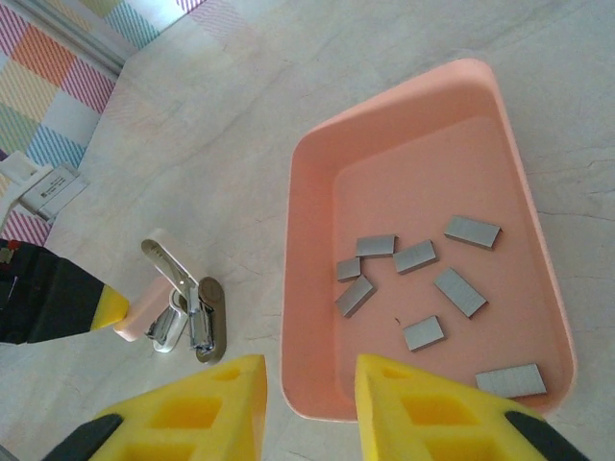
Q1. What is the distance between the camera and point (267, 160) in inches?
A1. 13.8 in

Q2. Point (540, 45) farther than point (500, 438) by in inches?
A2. 6.8 in

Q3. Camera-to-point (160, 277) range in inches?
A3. 12.7 in

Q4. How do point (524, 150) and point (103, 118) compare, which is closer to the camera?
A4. point (524, 150)

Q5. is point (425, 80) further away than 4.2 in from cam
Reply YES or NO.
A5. YES

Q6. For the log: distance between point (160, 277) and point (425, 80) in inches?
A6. 9.9 in

